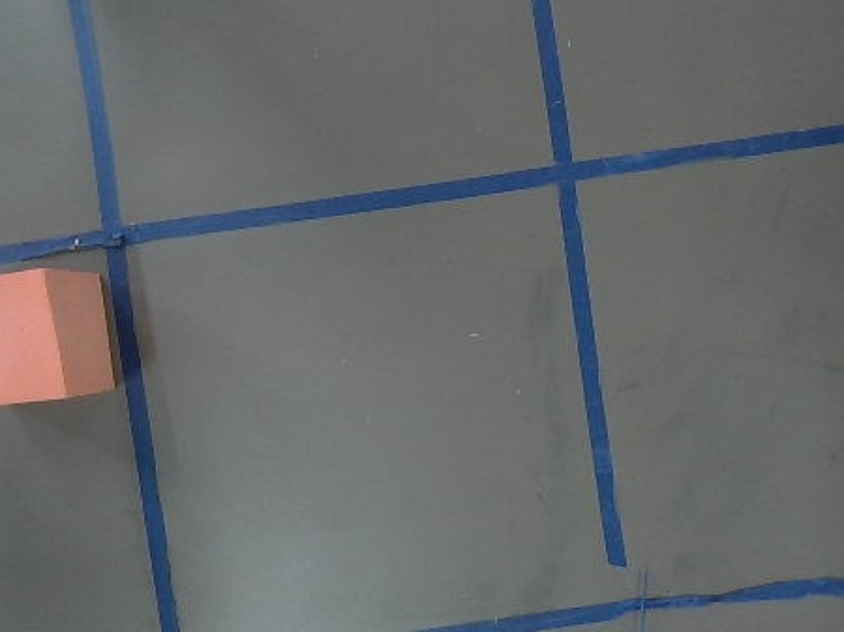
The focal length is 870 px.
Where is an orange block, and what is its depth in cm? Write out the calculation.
Position in the image: (23, 334)
Endpoints: (13, 275), (27, 400)
Apparent size = sqrt((27 - 13)**2 + (400 - 275)**2) = 126 px
Actual size ~ 5.9 cm
Depth = focal length * actual size / apparent size = 870 * 5.9 / 126 = 40.7 cm
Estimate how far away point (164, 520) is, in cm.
46.6
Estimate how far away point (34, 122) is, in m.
0.46
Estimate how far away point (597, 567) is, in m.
0.47
